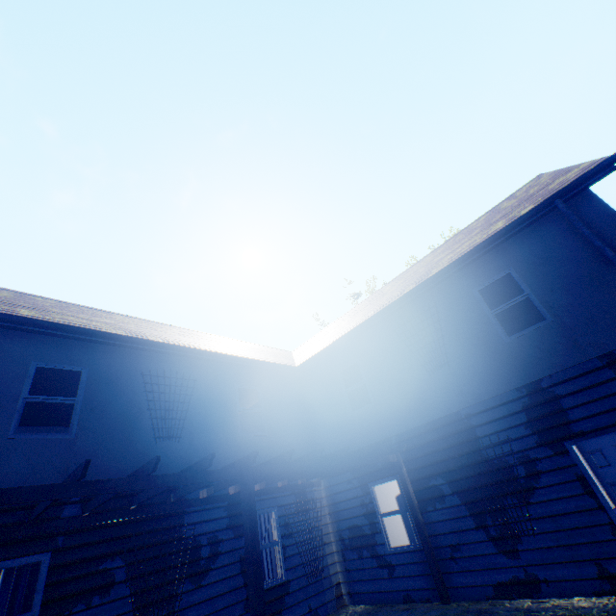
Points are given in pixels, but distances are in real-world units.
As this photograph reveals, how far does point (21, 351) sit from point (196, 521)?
538cm

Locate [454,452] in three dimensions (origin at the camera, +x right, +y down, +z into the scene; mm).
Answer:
(3528, 3481, 7402)

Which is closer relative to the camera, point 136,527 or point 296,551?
point 136,527

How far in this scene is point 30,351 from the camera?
6.71 metres

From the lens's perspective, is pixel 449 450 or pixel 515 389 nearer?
pixel 515 389

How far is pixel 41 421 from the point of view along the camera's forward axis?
34.8ft

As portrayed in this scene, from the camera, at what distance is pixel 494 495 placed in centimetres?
664

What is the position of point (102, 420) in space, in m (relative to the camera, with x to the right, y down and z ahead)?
(-4.62, 2.52, 6.93)

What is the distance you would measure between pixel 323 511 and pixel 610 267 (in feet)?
31.8

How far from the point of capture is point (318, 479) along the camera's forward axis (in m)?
9.96

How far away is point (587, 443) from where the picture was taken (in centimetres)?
575

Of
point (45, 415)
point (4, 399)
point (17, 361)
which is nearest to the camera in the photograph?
point (4, 399)

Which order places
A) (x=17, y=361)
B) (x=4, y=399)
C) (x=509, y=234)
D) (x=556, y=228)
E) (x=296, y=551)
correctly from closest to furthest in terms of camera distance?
(x=4, y=399), (x=17, y=361), (x=556, y=228), (x=509, y=234), (x=296, y=551)

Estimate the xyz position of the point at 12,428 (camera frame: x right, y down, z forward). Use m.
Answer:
(-5.62, 2.30, 5.87)

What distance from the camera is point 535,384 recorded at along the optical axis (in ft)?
21.8

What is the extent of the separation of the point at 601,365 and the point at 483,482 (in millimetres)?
3415

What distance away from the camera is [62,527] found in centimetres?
557

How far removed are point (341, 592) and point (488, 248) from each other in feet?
33.2

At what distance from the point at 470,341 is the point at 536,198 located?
13.7 feet

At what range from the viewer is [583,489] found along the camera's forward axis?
18.8ft

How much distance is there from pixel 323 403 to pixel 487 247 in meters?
6.99

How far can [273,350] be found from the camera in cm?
1727

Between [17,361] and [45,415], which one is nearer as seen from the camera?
[17,361]
